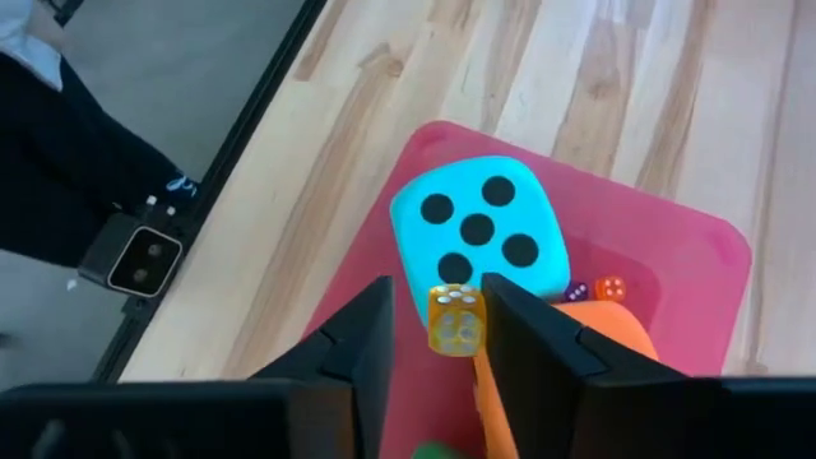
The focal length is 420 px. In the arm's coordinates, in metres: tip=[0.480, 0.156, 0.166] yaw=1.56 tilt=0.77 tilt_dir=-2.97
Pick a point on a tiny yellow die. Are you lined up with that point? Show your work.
Tiny yellow die: at (457, 314)
Spot straight below the gripper: (445, 299)
Gap right in the image ≈ 0.004 m
Gap up in the image ≈ -0.006 m
Image right, in the arm's axes = (cos(yaw), sin(yaw)) = (cos(1.56), sin(1.56)) = (0.011, 1.000)
Image up, in the arm's axes = (-sin(yaw), cos(yaw)) = (-1.000, 0.011)
Move = gap right × image right + gap up × image up = 0.004 × (0.011, 1.000) + (-0.006) × (-1.000, 0.011) = (0.006, 0.004) m
Goal = tip + move = (0.480, 0.156) + (0.006, 0.004) = (0.486, 0.160) m
Distance to move = √(0.006² + 0.004²) = 0.007 m
Lined up (within 0.02 m)? 0.007 < 0.02, so yes
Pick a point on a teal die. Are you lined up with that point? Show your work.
Teal die: at (474, 222)
Spot straight below the gripper: (445, 299)
Gap right in the image ≈ 0.009 m
Gap up in the image ≈ 0.058 m
Image right, in the arm's axes = (cos(yaw), sin(yaw)) = (cos(1.56), sin(1.56)) = (0.011, 1.000)
Image up, in the arm's axes = (-sin(yaw), cos(yaw)) = (-1.000, 0.011)
Move = gap right × image right + gap up × image up = 0.009 × (0.011, 1.000) + 0.058 × (-1.000, 0.011) = (-0.058, 0.010) m
Goal = tip + move = (0.480, 0.156) + (-0.058, 0.010) = (0.422, 0.166) m
Distance to move = √((-0.058)² + 0.010²) = 0.059 m
Lined up (within 0.02 m)? 0.059 ≥ 0.02, so no
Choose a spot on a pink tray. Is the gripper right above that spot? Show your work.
Pink tray: at (639, 237)
Spot straight below the gripper: (445, 299)
Gap right in the image ≈ 0.118 m
Gap up in the image ≈ 0.075 m
Image right, in the arm's axes = (cos(yaw), sin(yaw)) = (cos(1.56), sin(1.56)) = (0.011, 1.000)
Image up, in the arm's axes = (-sin(yaw), cos(yaw)) = (-1.000, 0.011)
Move = gap right × image right + gap up × image up = 0.118 × (0.011, 1.000) + 0.075 × (-1.000, 0.011) = (-0.074, 0.119) m
Goal = tip + move = (0.480, 0.156) + (-0.074, 0.119) = (0.406, 0.275) m
Distance to move = √((-0.074)² + 0.119²) = 0.140 m
Lined up (within 0.02 m)? 0.140 ≥ 0.02, so no
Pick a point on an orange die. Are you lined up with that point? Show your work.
Orange die: at (610, 287)
Spot straight below the gripper: (445, 299)
Gap right in the image ≈ 0.093 m
Gap up in the image ≈ 0.042 m
Image right, in the arm's axes = (cos(yaw), sin(yaw)) = (cos(1.56), sin(1.56)) = (0.011, 1.000)
Image up, in the arm's axes = (-sin(yaw), cos(yaw)) = (-1.000, 0.011)
Move = gap right × image right + gap up × image up = 0.093 × (0.011, 1.000) + 0.042 × (-1.000, 0.011) = (-0.041, 0.093) m
Goal = tip + move = (0.480, 0.156) + (-0.041, 0.093) = (0.439, 0.249) m
Distance to move = √((-0.041)² + 0.093²) = 0.102 m
Lined up (within 0.02 m)? 0.102 ≥ 0.02, so no
